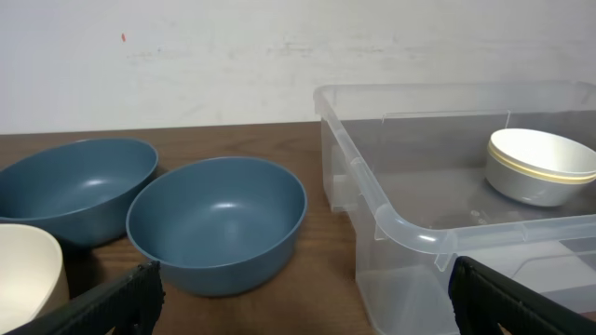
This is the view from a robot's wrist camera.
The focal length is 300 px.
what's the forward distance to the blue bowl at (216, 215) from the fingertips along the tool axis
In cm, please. 23.2 centimeters
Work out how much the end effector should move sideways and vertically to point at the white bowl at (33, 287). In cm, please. Left: 23.5 centimeters, down: 13.9 centimeters
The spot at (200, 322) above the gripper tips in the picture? No
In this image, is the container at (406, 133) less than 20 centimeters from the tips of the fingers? No
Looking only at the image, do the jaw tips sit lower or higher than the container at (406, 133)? Lower
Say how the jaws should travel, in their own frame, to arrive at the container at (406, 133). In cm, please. Right: 14.7 centimeters, down: 7.0 centimeters, forward: 32.8 centimeters
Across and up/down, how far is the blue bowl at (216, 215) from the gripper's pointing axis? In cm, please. Left: 10.1 centimeters, down: 14.0 centimeters
